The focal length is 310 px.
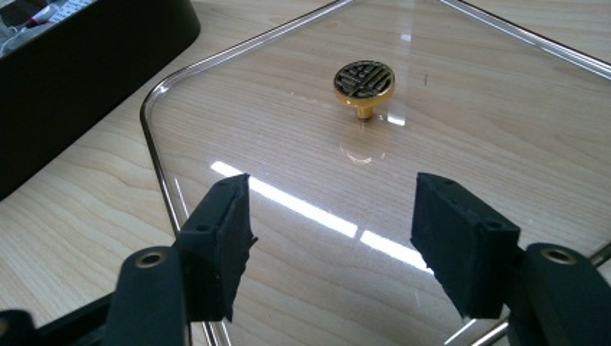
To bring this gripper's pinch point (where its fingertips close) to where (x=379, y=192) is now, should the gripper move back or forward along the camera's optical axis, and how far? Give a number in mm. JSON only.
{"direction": "forward", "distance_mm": 48}

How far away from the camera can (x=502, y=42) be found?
21.1 cm

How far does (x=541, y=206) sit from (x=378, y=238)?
0.075 meters

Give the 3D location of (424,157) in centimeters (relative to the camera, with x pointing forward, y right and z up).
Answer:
(16.7, 6.4, 0.8)

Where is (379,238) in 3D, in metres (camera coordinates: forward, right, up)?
(0.145, 0.035, -0.031)

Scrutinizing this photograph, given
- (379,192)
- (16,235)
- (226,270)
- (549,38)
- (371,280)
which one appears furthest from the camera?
(549,38)

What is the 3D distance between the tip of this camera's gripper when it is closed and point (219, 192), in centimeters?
4.1

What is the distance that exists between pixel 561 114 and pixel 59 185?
303 mm

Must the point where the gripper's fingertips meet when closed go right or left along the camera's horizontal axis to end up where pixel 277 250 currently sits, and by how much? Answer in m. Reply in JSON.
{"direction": "left", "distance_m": 0.022}

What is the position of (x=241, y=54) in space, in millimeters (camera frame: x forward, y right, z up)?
(256, -52, 97)

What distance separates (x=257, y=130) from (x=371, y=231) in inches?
3.85

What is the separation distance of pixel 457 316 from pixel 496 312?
5.7 centimetres

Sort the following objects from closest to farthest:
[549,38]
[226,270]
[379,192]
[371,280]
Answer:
[226,270], [371,280], [379,192], [549,38]

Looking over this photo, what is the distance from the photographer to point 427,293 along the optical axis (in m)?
0.128

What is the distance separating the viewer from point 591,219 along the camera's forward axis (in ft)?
0.442

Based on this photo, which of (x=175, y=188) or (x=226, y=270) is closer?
(x=226, y=270)

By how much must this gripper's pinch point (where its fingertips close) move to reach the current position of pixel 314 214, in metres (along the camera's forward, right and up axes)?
(0.046, -0.004, -0.014)

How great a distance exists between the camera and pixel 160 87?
0.803ft

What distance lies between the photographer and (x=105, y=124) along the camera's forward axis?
0.232 m

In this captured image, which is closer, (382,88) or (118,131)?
(382,88)

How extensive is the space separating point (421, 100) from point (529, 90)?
0.202ft

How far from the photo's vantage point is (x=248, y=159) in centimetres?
18.8

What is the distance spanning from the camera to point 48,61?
0.637 ft

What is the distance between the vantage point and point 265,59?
245 millimetres

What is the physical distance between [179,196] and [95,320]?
124mm

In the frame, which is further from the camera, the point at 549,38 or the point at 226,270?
the point at 549,38

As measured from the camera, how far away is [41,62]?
0.627 feet
